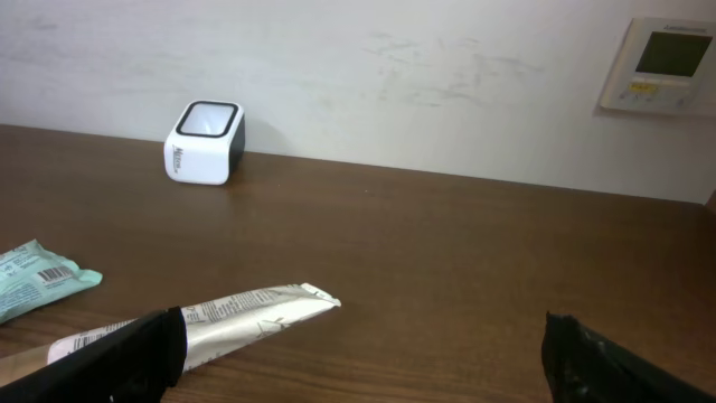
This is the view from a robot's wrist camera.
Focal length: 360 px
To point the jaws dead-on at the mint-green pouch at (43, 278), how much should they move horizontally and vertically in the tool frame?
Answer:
The gripper should go 0.26 metres left and 0.11 metres down.
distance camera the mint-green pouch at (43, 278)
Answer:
About 0.30 metres.
